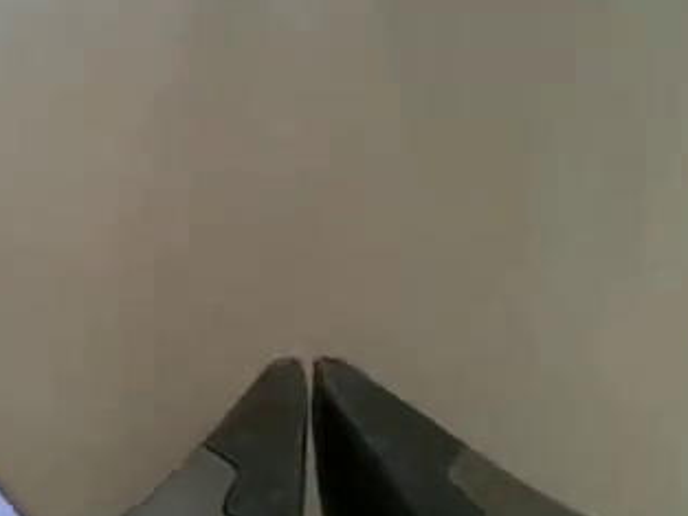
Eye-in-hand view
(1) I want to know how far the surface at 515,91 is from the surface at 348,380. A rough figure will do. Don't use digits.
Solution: three inches
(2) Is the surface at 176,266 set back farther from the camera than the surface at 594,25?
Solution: no
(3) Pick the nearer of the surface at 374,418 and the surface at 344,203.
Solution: the surface at 374,418
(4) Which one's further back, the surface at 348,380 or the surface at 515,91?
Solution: the surface at 515,91
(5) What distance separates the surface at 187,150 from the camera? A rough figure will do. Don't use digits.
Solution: five inches
